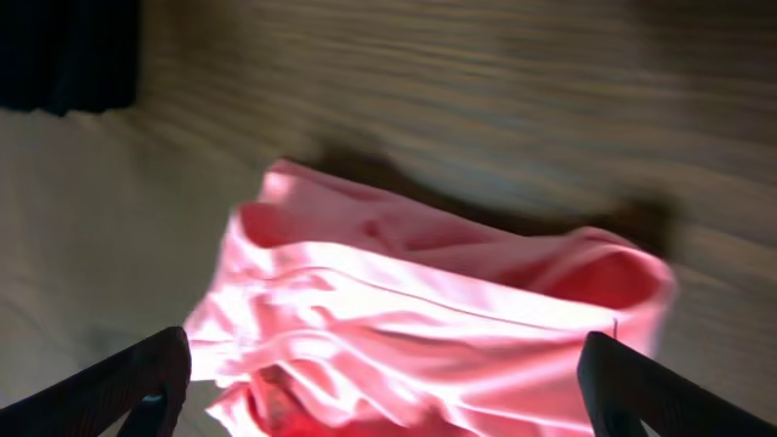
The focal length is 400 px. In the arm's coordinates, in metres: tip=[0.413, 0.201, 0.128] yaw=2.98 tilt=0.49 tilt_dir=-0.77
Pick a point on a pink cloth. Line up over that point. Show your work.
Pink cloth: at (419, 315)
Where the gripper would land: (479, 252)
Offset right in the image ≈ -0.022 m
Offset up in the image ≈ -0.026 m
Image right, in the arm's axes = (cos(yaw), sin(yaw)) = (cos(2.98), sin(2.98)) = (-0.987, 0.161)
Image up, in the arm's axes = (-sin(yaw), cos(yaw)) = (-0.161, -0.987)
Move = offset right * image right + offset up * image up = -0.022 * (-0.987, 0.161) + (-0.026) * (-0.161, -0.987) = (0.026, 0.022) m
Target = tip + move = (0.413, 0.201) + (0.026, 0.022) = (0.439, 0.223) m
Distance to move = sqrt(0.026^2 + 0.022^2) = 0.034 m
Lined up already (within 0.02 m)? 0.034 >= 0.02, so no
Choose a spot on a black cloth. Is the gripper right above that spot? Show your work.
Black cloth: at (68, 38)
Where the gripper would land: (479, 252)
Offset right in the image ≈ -0.320 m
Offset up in the image ≈ 0.138 m
Image right, in the arm's axes = (cos(yaw), sin(yaw)) = (cos(2.98), sin(2.98)) = (-0.987, 0.161)
Image up, in the arm's axes = (-sin(yaw), cos(yaw)) = (-0.161, -0.987)
Move = offset right * image right + offset up * image up = -0.320 * (-0.987, 0.161) + 0.138 * (-0.161, -0.987) = (0.294, -0.188) m
Target = tip + move = (0.413, 0.201) + (0.294, -0.188) = (0.707, 0.013) m
Distance to move = sqrt(0.294^2 + (-0.188)^2) = 0.349 m
Lined up (within 0.02 m)? 0.349 >= 0.02, so no
